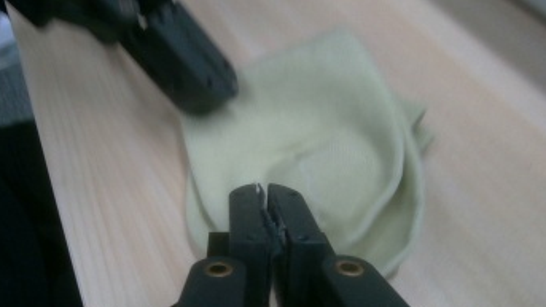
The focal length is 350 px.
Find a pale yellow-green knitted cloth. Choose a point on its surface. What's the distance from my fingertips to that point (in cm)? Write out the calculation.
Where the fingertips would meet: at (257, 209), depth ≈ 11.2 cm
Pale yellow-green knitted cloth: at (315, 132), depth ≈ 13.5 cm
Ahead = object depth - fingertip depth = 13.5 - 11.2 = 2.3 cm
Right of the fingertips ≈ 2.5 cm
Down from the fingertips ≈ -2.9 cm
Distance = √(ahead² + right² + down²) = √(2.3² + 2.5² + (-2.9)²) = 4.5 cm
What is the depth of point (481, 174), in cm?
13.7
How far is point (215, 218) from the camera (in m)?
0.13
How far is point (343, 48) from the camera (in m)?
0.14
